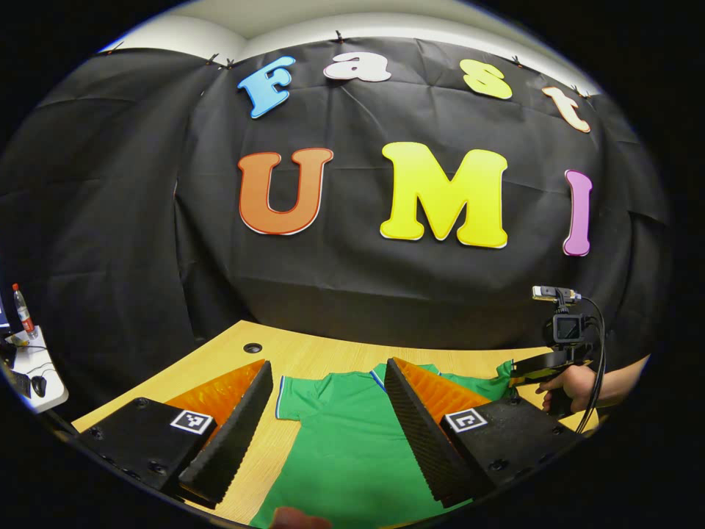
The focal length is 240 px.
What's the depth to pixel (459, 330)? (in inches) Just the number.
23.5

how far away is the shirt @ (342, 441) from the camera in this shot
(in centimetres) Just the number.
28.1

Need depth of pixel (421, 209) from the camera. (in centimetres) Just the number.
55.3

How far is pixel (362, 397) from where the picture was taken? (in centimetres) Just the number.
40.5

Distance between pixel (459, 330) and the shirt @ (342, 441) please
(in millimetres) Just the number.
462

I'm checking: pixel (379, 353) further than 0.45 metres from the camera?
yep

